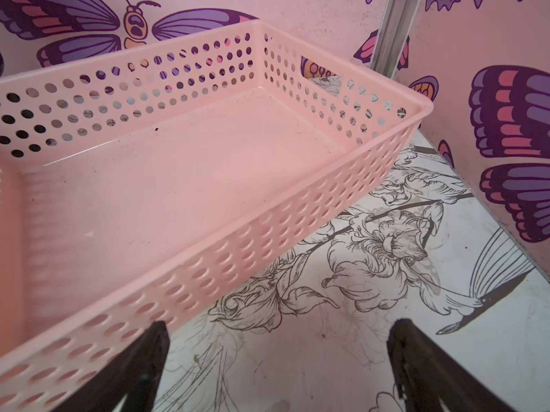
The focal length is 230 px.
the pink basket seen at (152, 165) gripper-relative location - Left 15cm, up 1cm, forward 19cm.
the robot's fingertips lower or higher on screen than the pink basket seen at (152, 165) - Lower.
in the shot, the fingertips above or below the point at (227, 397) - Above.
